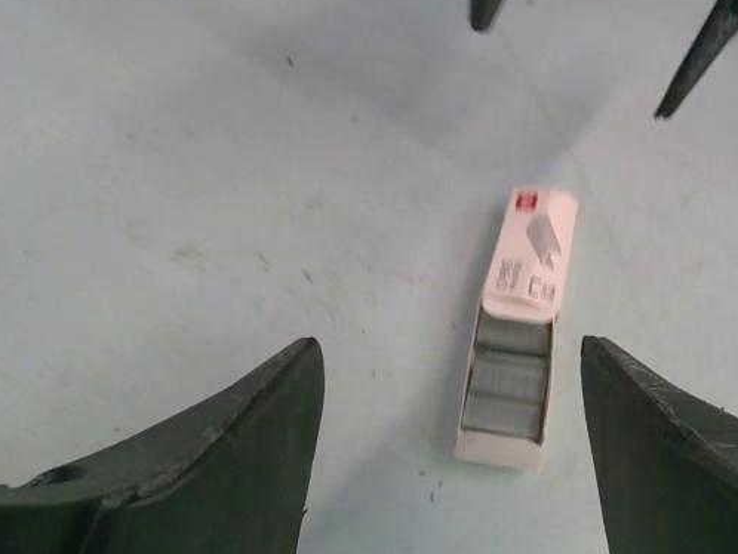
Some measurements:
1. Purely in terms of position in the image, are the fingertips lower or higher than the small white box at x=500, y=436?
higher
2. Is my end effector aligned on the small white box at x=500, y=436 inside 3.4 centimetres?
no
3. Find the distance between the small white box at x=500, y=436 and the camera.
around 21.8 centimetres
